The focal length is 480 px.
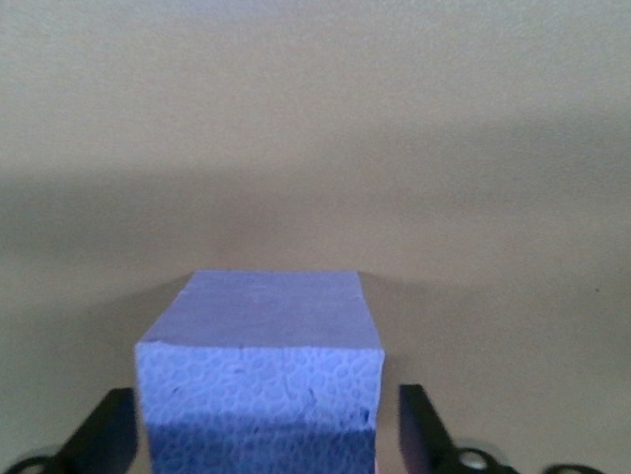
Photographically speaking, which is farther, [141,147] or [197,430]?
[141,147]

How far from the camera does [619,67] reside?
0.153m

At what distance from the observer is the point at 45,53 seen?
5.90 inches

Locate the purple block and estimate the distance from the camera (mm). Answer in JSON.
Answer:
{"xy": [260, 355], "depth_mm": 117}

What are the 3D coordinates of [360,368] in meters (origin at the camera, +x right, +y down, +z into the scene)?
(0.011, 0.032, 0.118)

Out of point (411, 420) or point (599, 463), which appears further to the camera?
point (599, 463)

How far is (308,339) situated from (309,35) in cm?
9.3

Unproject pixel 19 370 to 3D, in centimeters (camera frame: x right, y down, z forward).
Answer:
(-12.1, 5.5, 19.2)

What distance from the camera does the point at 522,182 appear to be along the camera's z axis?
0.166m

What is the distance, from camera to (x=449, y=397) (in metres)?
0.198

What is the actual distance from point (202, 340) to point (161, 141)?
0.245ft

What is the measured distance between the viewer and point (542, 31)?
0.489ft

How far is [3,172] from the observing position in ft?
0.536

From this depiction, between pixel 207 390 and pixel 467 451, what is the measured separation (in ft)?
0.208

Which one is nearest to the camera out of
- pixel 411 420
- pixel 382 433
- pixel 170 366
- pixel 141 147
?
pixel 170 366

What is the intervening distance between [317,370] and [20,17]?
142 mm

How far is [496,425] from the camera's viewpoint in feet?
0.666

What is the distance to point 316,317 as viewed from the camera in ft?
0.446
